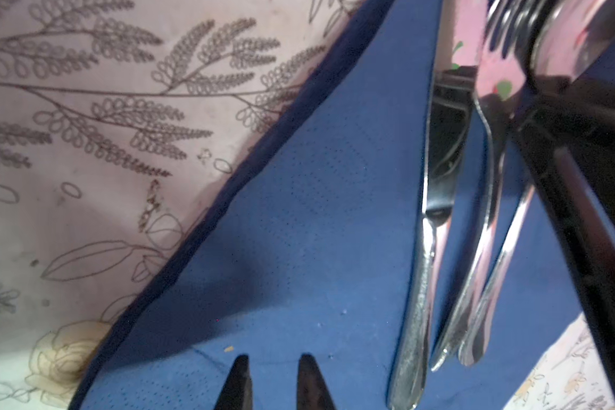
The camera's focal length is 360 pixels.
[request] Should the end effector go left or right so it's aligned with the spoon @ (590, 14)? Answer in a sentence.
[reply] Compared with the jaws, the spoon @ (590, 14) is off to the right.
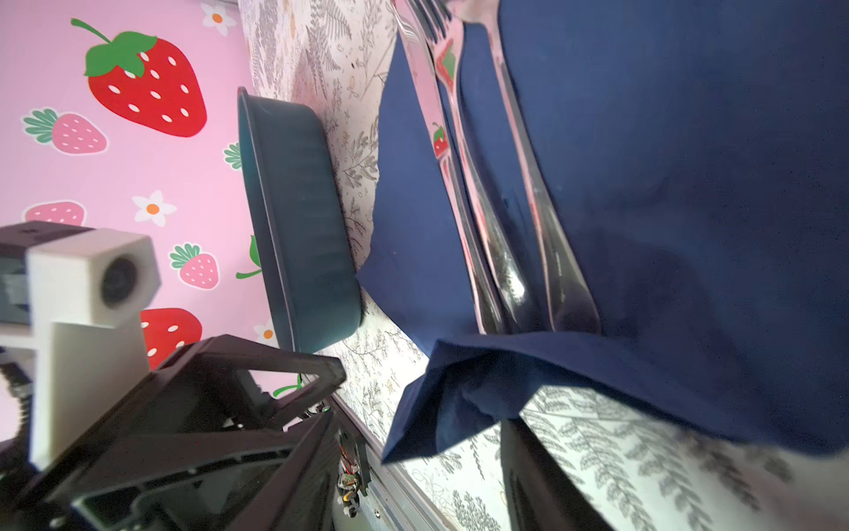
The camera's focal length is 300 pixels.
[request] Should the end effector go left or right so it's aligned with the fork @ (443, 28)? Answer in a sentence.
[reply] Compared with the jaws, the fork @ (443, 28) is off to the right.
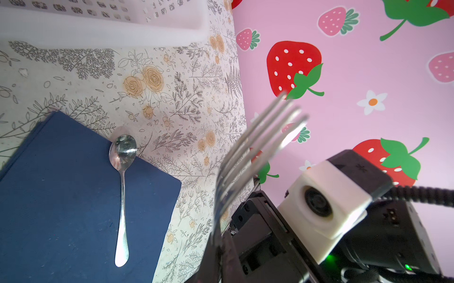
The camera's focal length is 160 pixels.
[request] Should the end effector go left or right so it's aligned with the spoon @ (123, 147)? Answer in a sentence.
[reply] Compared with the jaws, the spoon @ (123, 147) is off to the left.
